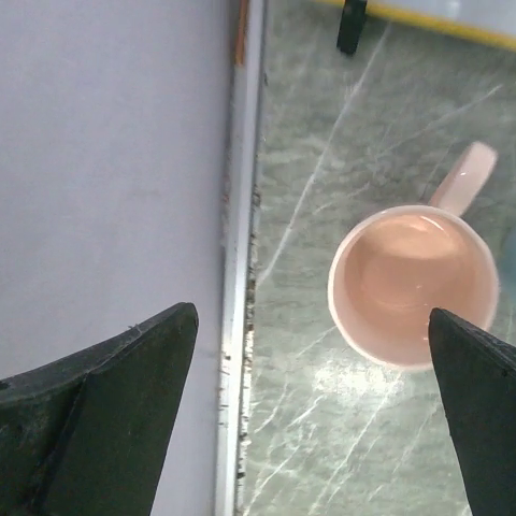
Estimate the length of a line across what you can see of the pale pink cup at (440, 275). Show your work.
Real span ≈ 7.7 cm
Opposite edges: (393, 208), (475, 324)
Span in pixels = sqrt((475 - 393)^2 + (324 - 208)^2) = 142 px
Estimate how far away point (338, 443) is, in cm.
34.0
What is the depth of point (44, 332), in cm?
17.0
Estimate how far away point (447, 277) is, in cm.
29.6
